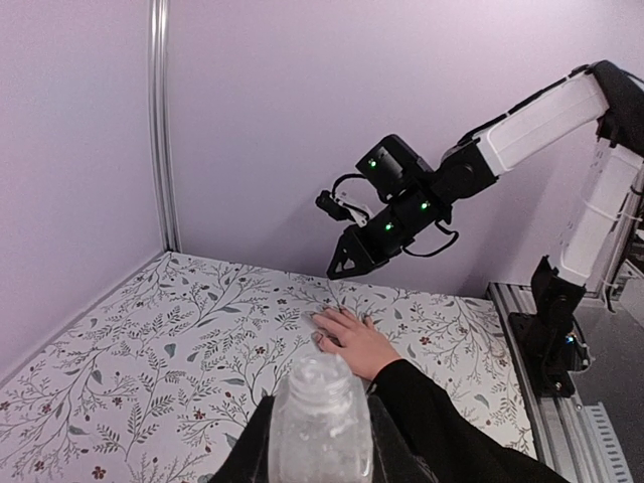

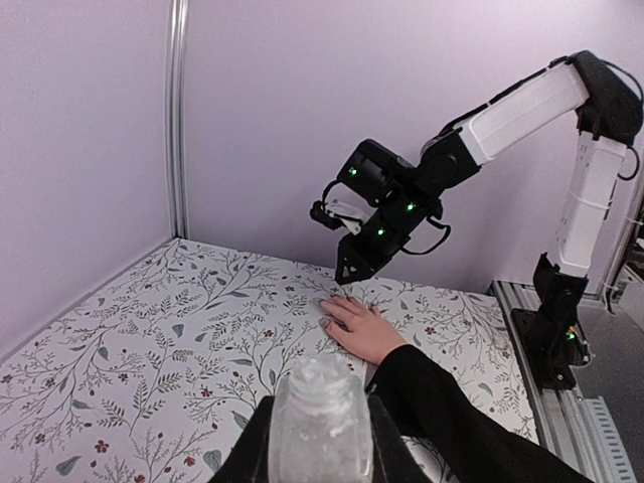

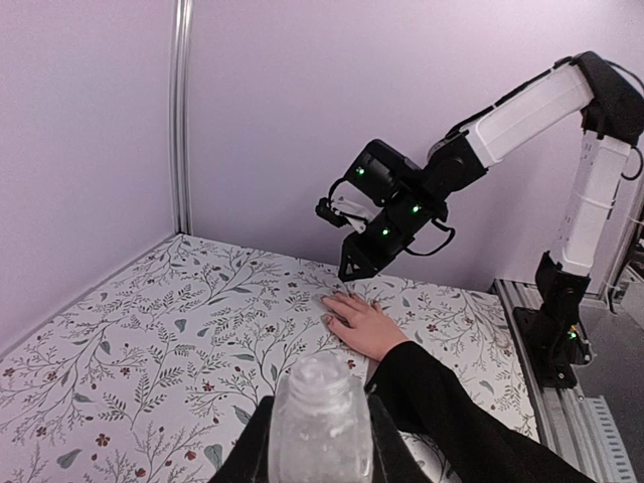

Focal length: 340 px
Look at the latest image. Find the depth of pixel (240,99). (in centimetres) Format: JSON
{"estimate_cm": 66.5}
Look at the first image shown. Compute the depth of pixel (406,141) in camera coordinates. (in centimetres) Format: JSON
{"estimate_cm": 59.8}
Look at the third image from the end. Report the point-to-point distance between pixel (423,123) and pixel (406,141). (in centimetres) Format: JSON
{"estimate_cm": 4.5}
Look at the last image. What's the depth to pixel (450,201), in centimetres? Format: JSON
{"estimate_cm": 64.2}
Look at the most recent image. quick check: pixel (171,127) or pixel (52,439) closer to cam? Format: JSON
{"estimate": "pixel (52,439)"}
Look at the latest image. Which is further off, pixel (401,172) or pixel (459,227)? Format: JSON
{"estimate": "pixel (459,227)"}
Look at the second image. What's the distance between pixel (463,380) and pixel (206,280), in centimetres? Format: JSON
{"estimate_cm": 45.8}
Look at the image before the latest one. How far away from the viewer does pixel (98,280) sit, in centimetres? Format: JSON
{"estimate_cm": 55.0}
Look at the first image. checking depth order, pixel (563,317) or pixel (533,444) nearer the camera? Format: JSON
{"estimate": "pixel (533,444)"}
